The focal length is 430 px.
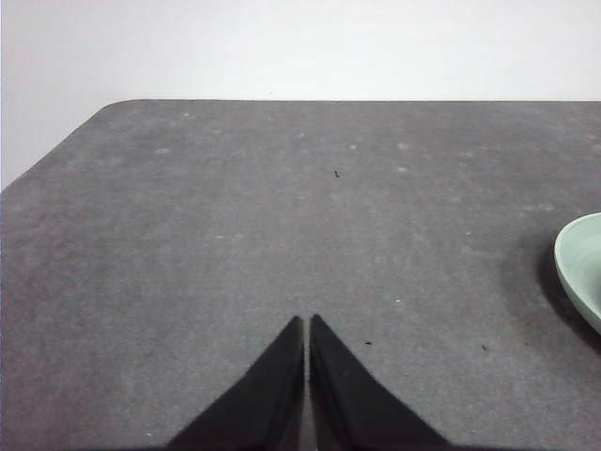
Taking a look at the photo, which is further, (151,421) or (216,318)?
(216,318)

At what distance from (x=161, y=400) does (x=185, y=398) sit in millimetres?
13

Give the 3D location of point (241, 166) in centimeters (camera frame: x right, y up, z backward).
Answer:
(-7.5, 6.8, -48.7)

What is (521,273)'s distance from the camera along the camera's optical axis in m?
0.333

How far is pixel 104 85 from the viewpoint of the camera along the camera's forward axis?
0.673 m

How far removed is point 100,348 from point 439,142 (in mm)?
459

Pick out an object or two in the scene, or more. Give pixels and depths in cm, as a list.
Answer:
- green plate (582, 269): 33.3 cm

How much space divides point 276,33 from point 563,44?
0.447m

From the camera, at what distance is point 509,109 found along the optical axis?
67.8 centimetres

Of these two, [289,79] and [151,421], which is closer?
[151,421]

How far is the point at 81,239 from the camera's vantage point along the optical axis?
14.26 inches

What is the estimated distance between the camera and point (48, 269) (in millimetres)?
327

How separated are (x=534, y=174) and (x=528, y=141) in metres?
0.105

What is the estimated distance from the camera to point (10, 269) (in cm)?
32.7

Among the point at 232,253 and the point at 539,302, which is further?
the point at 232,253

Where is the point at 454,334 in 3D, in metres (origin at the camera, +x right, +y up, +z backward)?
(0.096, -0.070, -0.279)

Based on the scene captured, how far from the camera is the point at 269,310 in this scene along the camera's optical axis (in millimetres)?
294

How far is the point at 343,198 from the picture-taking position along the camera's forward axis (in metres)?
0.429
